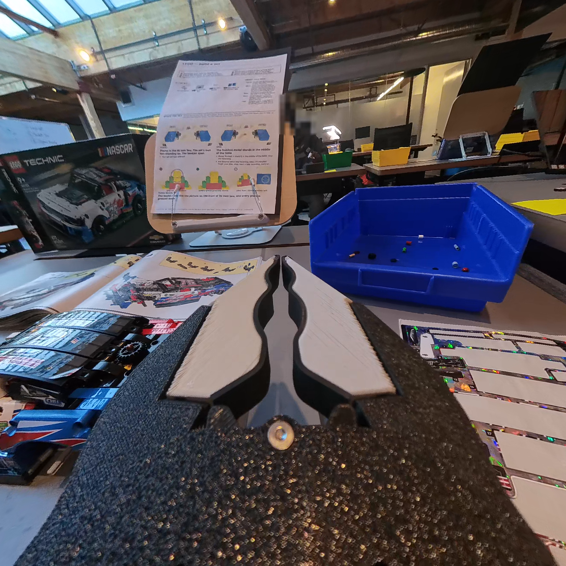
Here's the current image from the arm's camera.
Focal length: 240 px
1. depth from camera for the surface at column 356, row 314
3.6in
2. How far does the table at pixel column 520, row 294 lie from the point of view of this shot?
11.5in
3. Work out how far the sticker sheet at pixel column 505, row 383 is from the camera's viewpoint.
7.4in
